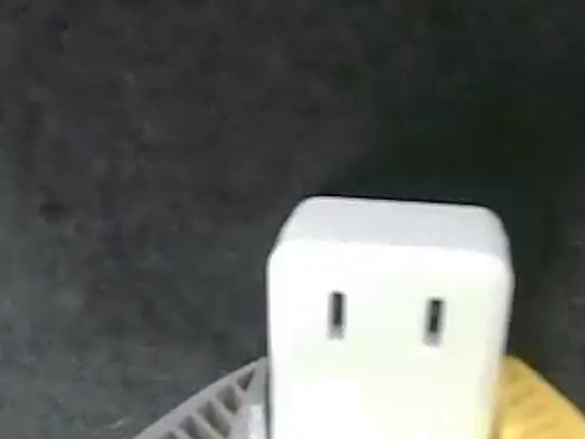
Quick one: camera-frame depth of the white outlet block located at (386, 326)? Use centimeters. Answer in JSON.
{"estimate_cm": 10.1}
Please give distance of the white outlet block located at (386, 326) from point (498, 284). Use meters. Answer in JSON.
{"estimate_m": 0.015}
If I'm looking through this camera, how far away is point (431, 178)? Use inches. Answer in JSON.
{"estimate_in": 4.4}
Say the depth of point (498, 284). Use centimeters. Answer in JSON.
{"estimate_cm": 9.6}
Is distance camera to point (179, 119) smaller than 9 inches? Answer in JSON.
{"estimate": true}
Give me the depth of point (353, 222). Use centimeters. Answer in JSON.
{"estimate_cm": 10.3}
